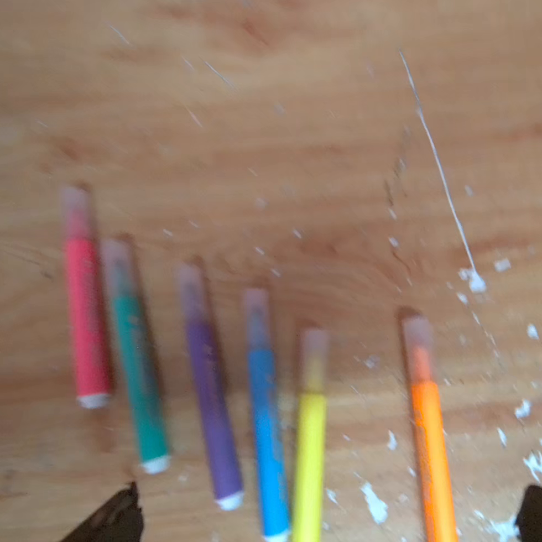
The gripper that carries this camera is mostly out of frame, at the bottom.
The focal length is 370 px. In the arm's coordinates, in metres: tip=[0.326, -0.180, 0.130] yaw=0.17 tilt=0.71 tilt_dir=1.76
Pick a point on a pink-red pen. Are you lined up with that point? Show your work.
Pink-red pen: at (87, 316)
Where the gripper would land if lowered straight down: (321, 446)
Error right in the image ~ -0.143 m
Error up in the image ~ 0.071 m
Image right, in the arm's axes = (cos(yaw), sin(yaw)) = (cos(0.17), sin(0.17)) = (0.986, 0.169)
Image up, in the arm's axes = (-sin(yaw), cos(yaw)) = (-0.169, 0.986)
Move = error right * image right + error up * image up = -0.143 * (0.986, 0.169) + 0.071 * (-0.169, 0.986) = (-0.153, 0.046) m
Goal = tip + move = (0.326, -0.180) + (-0.153, 0.046) = (0.173, -0.134) m
Distance to move = sqrt((-0.153)**2 + 0.046**2) = 0.160 m
Lined up (within 0.02 m)? 0.160 >= 0.02, so no
